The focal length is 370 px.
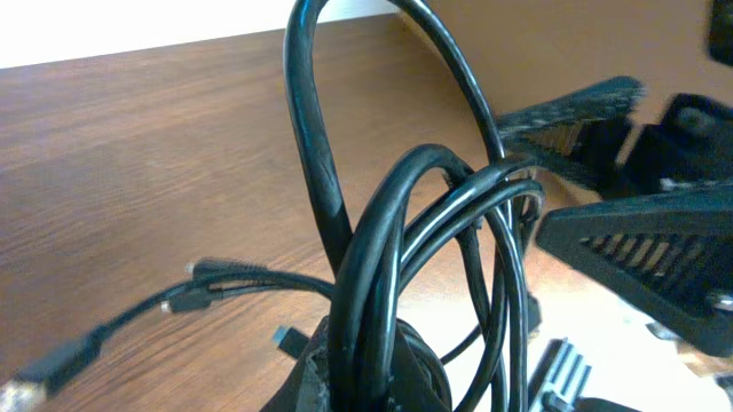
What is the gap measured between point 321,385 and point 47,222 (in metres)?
0.47

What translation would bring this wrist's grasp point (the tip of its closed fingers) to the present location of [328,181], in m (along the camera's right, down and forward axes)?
(-0.006, -0.038, -0.026)

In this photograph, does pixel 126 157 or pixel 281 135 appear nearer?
pixel 126 157

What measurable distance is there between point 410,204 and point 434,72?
40.9 centimetres

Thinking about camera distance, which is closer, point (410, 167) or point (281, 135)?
point (410, 167)

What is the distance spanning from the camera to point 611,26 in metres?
0.68

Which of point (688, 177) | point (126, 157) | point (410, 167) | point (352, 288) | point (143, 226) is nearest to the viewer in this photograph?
point (352, 288)

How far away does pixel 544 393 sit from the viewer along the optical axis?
511mm

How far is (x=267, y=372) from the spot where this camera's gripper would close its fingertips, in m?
0.36

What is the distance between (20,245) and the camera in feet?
1.21

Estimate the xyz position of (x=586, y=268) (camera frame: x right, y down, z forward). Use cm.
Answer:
(8.2, 2.3, 13.8)

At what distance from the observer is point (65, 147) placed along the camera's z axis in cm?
43.7

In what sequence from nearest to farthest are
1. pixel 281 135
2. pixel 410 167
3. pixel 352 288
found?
pixel 352 288 → pixel 410 167 → pixel 281 135

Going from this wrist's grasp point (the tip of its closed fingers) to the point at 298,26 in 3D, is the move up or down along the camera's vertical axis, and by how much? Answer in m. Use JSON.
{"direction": "up", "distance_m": 0.072}

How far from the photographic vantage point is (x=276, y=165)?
1.800ft

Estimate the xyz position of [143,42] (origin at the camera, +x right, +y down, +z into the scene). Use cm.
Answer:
(-33.5, -24.6, 55.2)

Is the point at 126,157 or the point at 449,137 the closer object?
the point at 126,157

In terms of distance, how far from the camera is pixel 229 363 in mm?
392

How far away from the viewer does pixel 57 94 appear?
0.47m

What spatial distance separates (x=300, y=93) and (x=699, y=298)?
154 millimetres

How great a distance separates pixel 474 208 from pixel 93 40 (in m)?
0.61

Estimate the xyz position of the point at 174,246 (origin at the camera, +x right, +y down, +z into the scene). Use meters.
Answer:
(-0.224, 0.046, 0.430)

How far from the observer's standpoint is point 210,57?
0.60 meters

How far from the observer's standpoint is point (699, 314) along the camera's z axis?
0.13 metres

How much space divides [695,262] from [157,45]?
2.225 feet

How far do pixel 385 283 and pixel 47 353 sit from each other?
420mm

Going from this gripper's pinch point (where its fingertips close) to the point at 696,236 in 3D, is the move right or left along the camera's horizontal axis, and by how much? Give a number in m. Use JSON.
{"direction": "right", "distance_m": 0.112}
